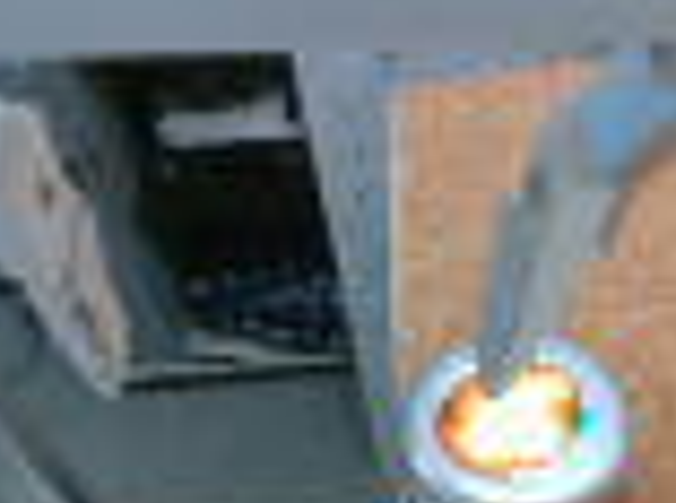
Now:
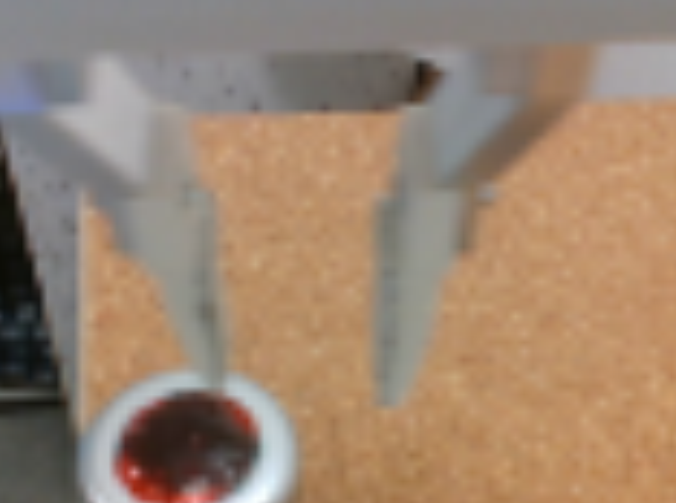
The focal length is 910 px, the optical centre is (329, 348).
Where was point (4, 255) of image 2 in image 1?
[299, 227]
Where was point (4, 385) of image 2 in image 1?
[299, 351]
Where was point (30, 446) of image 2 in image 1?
[324, 408]
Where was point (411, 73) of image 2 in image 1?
out of view
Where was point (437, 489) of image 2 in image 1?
out of view
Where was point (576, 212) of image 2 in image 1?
out of view
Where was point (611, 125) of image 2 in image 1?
out of view
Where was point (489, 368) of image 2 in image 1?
out of view
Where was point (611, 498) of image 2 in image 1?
out of view
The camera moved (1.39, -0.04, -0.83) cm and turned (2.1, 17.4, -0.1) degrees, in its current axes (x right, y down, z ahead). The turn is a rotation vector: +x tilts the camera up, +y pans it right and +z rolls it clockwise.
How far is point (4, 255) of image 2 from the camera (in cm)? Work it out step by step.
Match in image 1: (299, 227)
Lens distortion: small
Without the rotation = (299, 227) rotated by (-2.1, -17.4, 0.1) degrees = (11, 255)
Shift in x = 11 - 4 = 7 px, too small to triangulate
Depth: about 170.1 cm
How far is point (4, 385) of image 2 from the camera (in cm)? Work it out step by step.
Match in image 1: (299, 351)
Lens distortion: small
Without the rotation = (299, 351) rotated by (-2.1, -17.4, 0.1) degrees = (10, 385)
Shift in x = 10 - 4 = 6 px, too small to triangulate
Depth: about 161.8 cm
